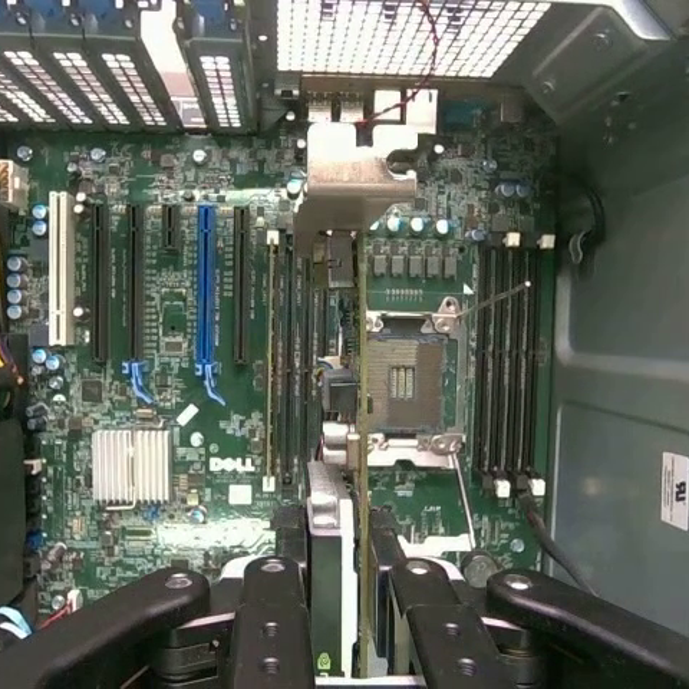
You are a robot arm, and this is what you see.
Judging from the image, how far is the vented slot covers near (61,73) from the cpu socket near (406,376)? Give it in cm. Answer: Best guess: 23.5 centimetres.
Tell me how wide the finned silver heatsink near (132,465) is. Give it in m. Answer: Close to 0.045 metres.
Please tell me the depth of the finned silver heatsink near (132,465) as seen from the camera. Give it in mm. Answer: Its depth is about 326 millimetres.
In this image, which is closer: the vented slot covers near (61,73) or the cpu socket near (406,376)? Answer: That's the vented slot covers.
